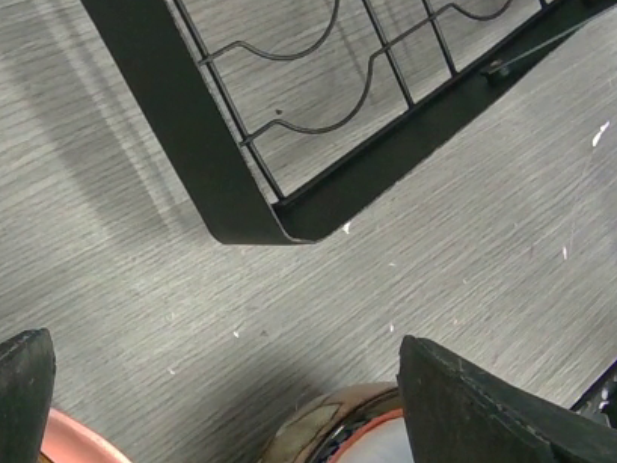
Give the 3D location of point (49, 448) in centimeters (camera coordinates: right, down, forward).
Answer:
(-7.7, 6.5, 18.3)

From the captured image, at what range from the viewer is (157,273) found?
0.265 metres

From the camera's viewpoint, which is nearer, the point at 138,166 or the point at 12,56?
the point at 12,56

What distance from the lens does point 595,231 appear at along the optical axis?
1.516 ft

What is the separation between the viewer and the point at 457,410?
11.1 centimetres

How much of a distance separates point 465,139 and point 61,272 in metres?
0.240

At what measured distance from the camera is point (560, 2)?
386mm

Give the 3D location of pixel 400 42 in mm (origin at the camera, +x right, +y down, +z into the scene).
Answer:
(43, -91, 326)

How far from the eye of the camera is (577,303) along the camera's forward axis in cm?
44.8

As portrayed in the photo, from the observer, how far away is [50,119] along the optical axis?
239 mm

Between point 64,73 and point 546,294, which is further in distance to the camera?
point 546,294

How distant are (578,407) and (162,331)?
0.311m

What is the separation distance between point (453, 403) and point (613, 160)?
0.415 m

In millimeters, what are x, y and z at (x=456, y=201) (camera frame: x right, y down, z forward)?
(81, -16, 377)

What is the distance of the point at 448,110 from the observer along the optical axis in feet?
0.999

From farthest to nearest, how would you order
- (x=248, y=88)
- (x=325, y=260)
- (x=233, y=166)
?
(x=325, y=260), (x=248, y=88), (x=233, y=166)

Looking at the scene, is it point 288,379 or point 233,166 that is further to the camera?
point 288,379

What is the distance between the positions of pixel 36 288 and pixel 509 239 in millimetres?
281

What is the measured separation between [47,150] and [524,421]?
202mm

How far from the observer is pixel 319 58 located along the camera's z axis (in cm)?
31.7

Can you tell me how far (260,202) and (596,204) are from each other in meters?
0.325

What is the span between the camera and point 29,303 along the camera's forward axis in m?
0.232

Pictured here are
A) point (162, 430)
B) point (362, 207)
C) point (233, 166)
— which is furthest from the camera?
point (162, 430)
